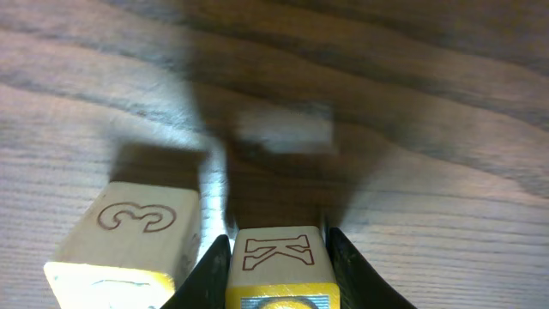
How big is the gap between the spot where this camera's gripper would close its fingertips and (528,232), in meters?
0.09

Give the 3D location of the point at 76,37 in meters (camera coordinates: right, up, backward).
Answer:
(-0.046, 0.027, -0.065)

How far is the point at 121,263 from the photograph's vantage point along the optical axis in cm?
6.6

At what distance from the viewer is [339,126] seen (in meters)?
0.08

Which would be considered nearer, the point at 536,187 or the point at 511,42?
the point at 511,42

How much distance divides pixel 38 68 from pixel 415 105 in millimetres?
97

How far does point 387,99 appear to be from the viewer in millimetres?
73

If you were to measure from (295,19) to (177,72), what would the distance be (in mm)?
31

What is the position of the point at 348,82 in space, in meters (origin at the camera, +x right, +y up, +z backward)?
(0.020, 0.018, -0.070)

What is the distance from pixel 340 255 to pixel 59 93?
8.6 cm

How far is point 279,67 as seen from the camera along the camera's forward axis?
68 mm

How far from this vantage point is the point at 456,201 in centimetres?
9.1

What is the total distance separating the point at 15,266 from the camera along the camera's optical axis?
111 mm

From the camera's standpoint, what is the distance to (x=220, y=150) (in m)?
0.08

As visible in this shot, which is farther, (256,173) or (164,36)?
(256,173)

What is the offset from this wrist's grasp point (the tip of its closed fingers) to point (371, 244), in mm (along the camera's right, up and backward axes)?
(37, 1, -7)

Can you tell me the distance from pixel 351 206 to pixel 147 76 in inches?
2.84

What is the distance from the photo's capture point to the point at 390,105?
73mm

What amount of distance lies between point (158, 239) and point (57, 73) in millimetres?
49

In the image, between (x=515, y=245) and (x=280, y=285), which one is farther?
(x=515, y=245)

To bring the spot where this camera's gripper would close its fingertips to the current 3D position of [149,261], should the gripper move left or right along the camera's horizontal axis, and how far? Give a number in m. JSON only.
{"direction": "left", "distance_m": 0.029}

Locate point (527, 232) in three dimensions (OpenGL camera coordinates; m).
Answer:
(0.091, -0.028, -0.099)

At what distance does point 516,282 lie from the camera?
11.4 centimetres

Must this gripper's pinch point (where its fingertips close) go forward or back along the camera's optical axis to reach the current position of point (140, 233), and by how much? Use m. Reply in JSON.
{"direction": "back", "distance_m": 0.022}
